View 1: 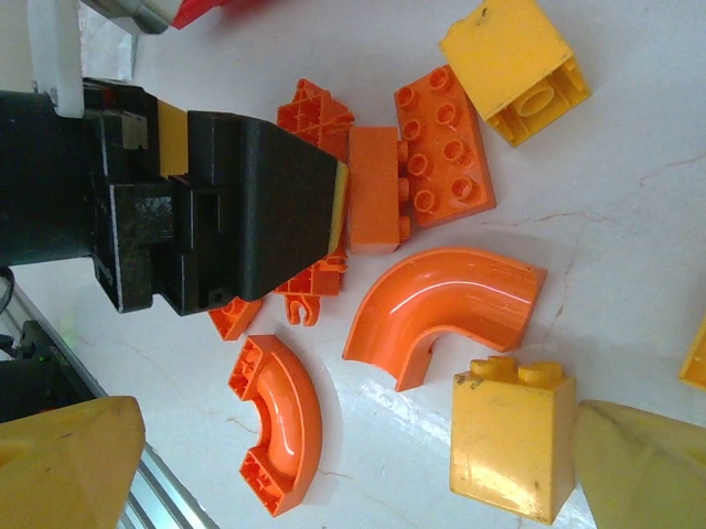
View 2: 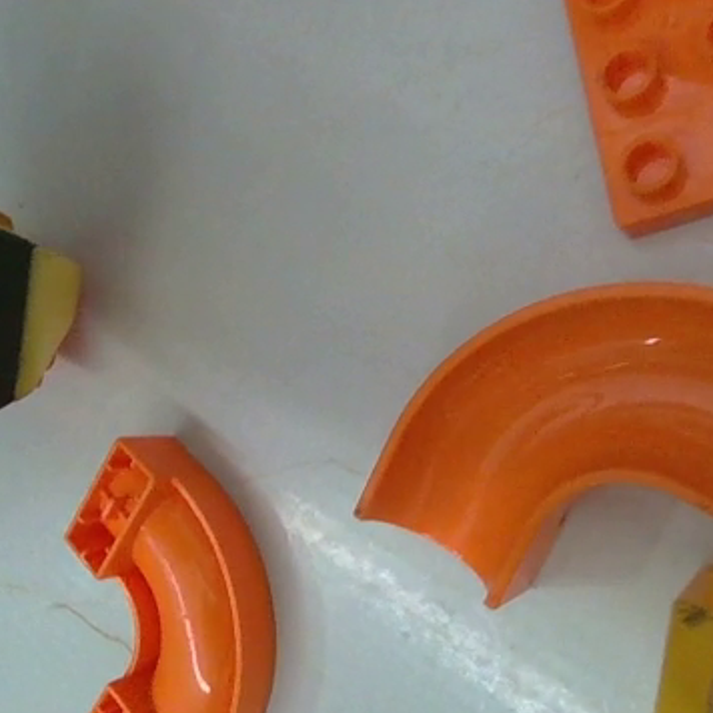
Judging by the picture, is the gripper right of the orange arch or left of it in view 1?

left

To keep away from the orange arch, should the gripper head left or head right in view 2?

right

